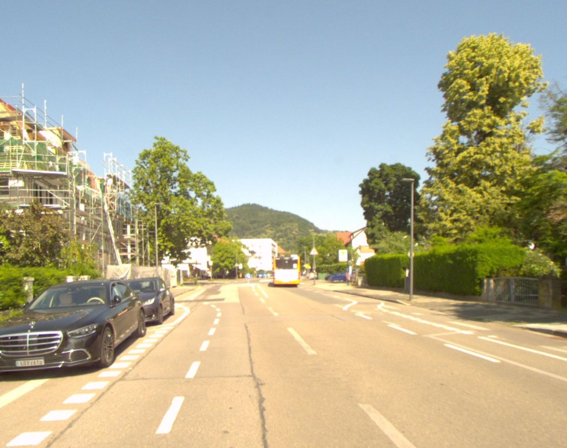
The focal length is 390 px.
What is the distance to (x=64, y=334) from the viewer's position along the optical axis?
5.47 meters

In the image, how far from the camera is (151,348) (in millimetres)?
8348

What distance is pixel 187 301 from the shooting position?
2194cm

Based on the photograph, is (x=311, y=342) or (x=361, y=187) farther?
(x=361, y=187)

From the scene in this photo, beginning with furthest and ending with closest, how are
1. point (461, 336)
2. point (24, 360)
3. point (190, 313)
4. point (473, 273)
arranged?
point (473, 273) > point (190, 313) > point (461, 336) > point (24, 360)

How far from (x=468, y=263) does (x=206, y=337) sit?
44.4ft

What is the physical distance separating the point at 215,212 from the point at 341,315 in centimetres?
3616

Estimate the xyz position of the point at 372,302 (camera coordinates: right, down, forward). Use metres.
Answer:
(4.56, 4.22, 20.98)

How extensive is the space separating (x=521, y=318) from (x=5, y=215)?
23.4m

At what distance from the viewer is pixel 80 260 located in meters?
18.7

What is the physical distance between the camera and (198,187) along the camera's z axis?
159 feet

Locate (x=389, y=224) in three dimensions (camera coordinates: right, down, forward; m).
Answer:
(10.48, 0.23, 41.86)

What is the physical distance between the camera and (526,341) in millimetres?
10071

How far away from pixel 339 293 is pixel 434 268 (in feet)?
31.6

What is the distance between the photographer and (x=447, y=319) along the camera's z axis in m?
14.2

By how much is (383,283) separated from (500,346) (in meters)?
20.0

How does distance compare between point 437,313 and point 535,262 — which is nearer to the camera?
point 437,313

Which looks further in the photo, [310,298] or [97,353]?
[310,298]

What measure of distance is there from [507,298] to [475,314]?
384 cm

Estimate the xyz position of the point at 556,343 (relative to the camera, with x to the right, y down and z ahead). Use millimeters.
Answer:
(6388, 2898, 9870)

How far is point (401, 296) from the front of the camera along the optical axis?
23.4m

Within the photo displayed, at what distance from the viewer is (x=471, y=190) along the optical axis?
103 ft

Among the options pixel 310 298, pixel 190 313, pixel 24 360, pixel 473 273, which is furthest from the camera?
pixel 310 298
